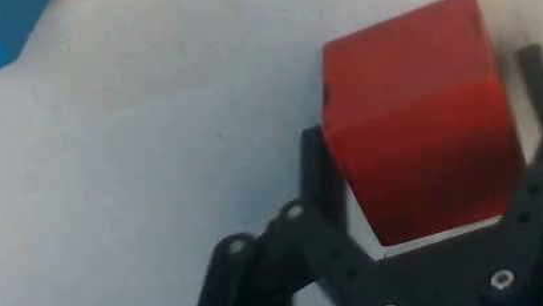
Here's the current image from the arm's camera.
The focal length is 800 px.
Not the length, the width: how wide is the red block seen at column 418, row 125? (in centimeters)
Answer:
5 cm
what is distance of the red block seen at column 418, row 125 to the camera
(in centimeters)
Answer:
21 cm
